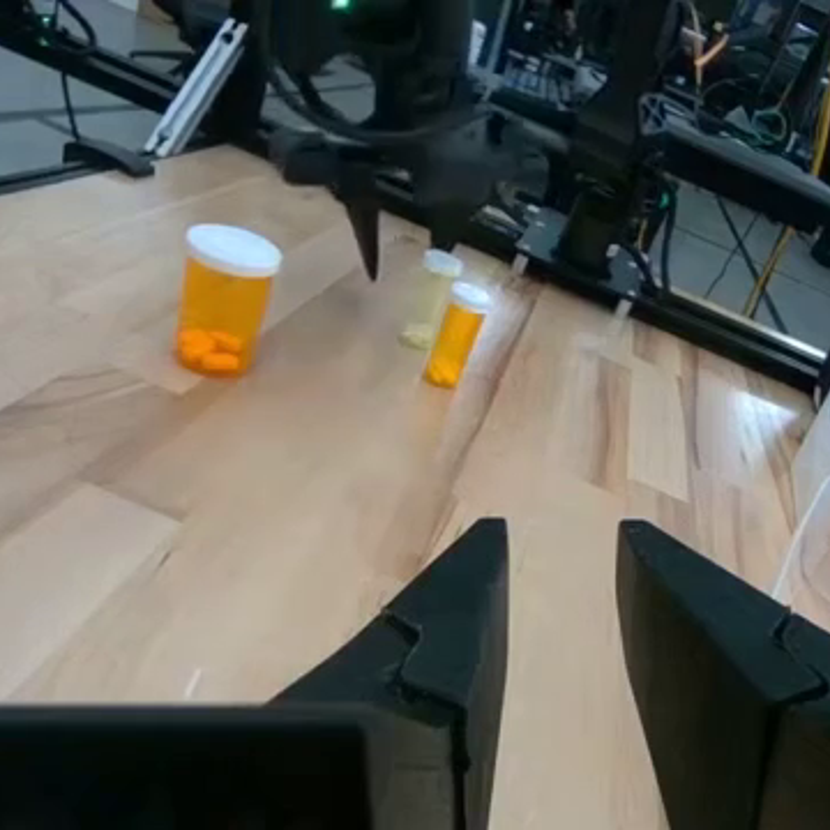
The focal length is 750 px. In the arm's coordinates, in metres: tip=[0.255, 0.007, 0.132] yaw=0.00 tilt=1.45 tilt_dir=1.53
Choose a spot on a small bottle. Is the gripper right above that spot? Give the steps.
Small bottle: pixel (466, 310)
Spot straight below the gripper: below the image
Error right in the image ≈ 0.004 m
Error up in the image ≈ 0.337 m
Image right, in the arm's axes = (cos(yaw), sin(yaw)) = (cos(0.00), sin(0.00)) = (1.000, 0.000)
Image up, in the arm's axes = (-sin(yaw), cos(yaw)) = (0.000, 1.000)
Move = error right × image right + error up × image up = 0.004 × (1.000, 0.000) + 0.337 × (0.000, 1.000) = (0.004, 0.337) m
Target = tip + move = (0.255, 0.007) + (0.004, 0.337) = (0.259, 0.344) m
Length of the move = √(0.004² + 0.337²) = 0.337 m
Lined up (within 0.02 m)? 0.337 ≥ 0.02, so no
